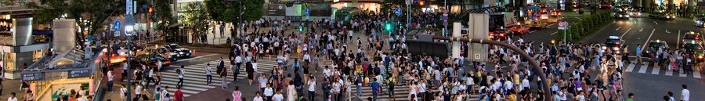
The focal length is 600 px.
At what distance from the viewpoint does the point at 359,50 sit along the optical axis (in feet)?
93.7

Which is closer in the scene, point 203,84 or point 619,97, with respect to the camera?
point 619,97

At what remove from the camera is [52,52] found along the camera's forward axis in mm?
26609

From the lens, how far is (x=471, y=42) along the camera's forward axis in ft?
39.3

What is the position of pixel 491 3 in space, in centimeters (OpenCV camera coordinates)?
(1619, -547, 6981)

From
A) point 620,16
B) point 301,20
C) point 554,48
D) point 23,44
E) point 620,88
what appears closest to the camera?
point 620,88

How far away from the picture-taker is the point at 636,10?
3108 inches

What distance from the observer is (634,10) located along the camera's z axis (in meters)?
78.9

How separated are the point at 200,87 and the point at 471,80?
33.8 feet

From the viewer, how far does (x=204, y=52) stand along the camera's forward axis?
3662 centimetres

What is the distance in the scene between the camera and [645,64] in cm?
3100

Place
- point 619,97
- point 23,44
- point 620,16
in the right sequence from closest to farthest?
point 619,97, point 23,44, point 620,16

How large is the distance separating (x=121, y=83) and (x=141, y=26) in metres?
27.3

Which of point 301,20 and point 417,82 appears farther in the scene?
point 301,20

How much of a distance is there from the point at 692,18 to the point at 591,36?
3231 cm

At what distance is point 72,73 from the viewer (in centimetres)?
1898

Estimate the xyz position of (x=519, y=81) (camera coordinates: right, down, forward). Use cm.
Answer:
(585, 107, 2098)

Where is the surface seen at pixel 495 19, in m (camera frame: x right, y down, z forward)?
(11.84, -2.53, 49.66)

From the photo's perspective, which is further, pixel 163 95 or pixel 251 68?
pixel 251 68

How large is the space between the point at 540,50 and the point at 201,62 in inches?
707

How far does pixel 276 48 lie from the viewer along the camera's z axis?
33781 millimetres

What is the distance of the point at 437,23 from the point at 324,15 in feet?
34.3

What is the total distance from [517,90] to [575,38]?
1022 inches
